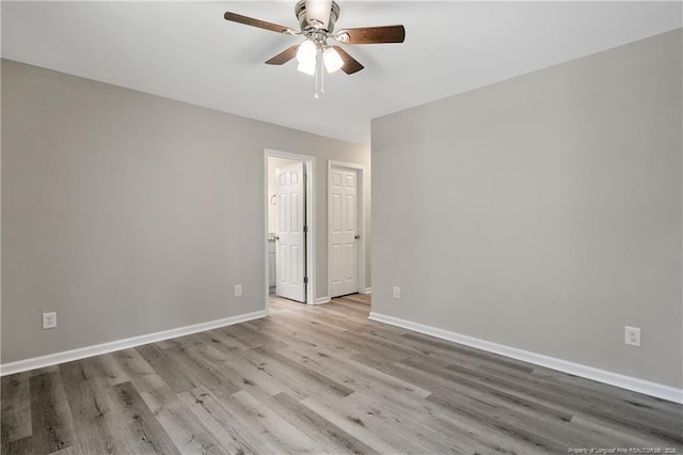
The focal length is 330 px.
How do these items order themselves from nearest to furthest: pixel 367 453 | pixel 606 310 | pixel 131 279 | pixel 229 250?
pixel 367 453, pixel 606 310, pixel 131 279, pixel 229 250

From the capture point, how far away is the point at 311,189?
15.4 ft

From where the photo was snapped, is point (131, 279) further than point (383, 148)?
No

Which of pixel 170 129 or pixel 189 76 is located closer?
pixel 189 76

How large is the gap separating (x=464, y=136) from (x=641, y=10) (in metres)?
1.43

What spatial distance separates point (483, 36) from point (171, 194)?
307cm

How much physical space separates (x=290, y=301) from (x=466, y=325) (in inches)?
103

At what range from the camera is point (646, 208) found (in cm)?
227

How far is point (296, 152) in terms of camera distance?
176 inches

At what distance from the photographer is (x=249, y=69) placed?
2725 millimetres

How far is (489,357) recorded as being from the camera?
2893 mm

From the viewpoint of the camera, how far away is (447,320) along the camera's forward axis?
3.35 m

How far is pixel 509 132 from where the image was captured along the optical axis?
9.53 feet

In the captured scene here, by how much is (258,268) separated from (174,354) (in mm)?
1372

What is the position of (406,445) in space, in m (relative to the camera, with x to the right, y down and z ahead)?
(0.34, 1.15, 1.75)

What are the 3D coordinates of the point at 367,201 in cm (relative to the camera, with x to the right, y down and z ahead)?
(43, -43, 550)

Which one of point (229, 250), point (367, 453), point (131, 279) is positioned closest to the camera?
point (367, 453)

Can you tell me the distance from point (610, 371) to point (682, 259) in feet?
2.99

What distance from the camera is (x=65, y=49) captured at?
2404mm

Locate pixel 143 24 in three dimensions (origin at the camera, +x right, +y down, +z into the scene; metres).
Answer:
(-1.24, -1.27, 2.08)

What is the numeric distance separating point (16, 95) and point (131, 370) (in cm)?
232

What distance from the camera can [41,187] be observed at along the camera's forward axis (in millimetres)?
2672

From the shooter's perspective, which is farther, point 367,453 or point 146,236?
point 146,236
